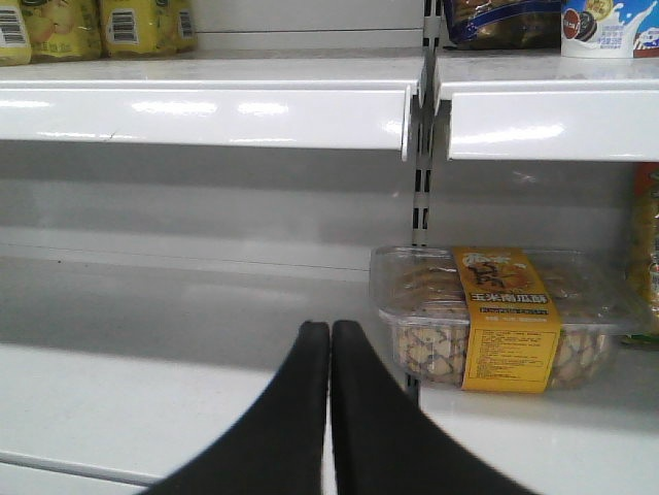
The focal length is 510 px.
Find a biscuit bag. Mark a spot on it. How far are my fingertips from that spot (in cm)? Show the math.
Where the fingertips would meet: at (328, 356), depth ~ 12.0 cm
Biscuit bag: at (63, 26), depth ~ 43.9 cm
Forward = object depth - fingertip depth = 43.9 - 12.0 = 31.9 cm
Right of the fingertips ~ -22.6 cm
Down from the fingertips ~ -20.4 cm
Total distance = sqrt(forward**2 + right**2 + down**2) = sqrt(31.9**2 + (-22.6)**2 + (-20.4)**2) = 44.1 cm
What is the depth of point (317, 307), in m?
0.631
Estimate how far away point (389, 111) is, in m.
0.247
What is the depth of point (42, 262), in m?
0.784
